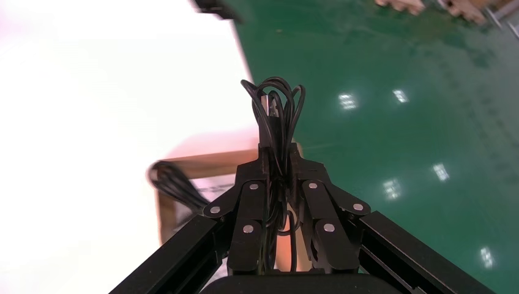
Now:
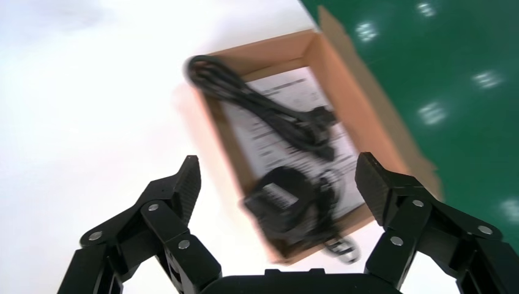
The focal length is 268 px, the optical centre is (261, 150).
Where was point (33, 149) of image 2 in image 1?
out of view
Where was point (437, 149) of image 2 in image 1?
hidden
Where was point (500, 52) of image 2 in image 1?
[415, 179]
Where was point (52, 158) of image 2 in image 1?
[13, 208]
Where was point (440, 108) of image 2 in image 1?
hidden
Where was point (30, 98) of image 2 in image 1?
[11, 150]
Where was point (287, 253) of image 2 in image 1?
out of view
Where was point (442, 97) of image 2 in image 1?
hidden
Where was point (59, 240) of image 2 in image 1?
out of view
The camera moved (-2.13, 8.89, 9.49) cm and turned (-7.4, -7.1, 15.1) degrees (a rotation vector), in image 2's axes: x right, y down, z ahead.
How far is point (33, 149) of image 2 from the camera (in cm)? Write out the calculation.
Match in image 1: out of view, so can't triangulate
Depth by eye ≈ 27.4 cm
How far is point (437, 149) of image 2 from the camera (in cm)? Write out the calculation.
Match in image 1: hidden, so can't triangulate
Depth by eye ≈ 46.4 cm
